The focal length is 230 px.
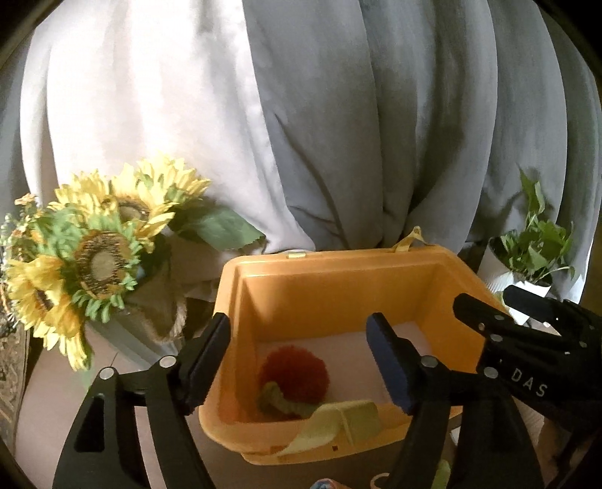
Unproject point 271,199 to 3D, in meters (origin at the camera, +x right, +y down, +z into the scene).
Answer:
(-0.038, -0.078, 0.315)

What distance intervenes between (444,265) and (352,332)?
0.16m

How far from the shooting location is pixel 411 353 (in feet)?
0.26

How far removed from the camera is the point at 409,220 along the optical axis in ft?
1.10

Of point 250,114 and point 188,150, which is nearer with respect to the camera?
point 188,150

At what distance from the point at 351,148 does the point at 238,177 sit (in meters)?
0.14

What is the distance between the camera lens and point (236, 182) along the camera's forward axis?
0.894 feet

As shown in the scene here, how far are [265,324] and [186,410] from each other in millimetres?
227

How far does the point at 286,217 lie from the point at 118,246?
0.27 m

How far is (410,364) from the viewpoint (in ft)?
0.24

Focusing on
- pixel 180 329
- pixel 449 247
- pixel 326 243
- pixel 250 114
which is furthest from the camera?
pixel 326 243

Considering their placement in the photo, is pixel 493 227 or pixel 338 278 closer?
pixel 338 278

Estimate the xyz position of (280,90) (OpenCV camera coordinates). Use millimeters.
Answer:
(-24, -217, 247)

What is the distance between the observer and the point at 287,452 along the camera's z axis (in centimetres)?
9.4

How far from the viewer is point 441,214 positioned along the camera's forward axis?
0.29 metres

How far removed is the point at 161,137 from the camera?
0.24 metres

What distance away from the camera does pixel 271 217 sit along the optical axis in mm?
321

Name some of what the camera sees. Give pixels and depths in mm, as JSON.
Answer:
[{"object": "fuzzy red pompom", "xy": [295, 372], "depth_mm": 210}, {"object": "orange bin", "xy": [339, 278], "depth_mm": 261}, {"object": "green plush stem", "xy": [278, 401], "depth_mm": 181}, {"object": "pale green cloth", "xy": [331, 423], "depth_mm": 97}]
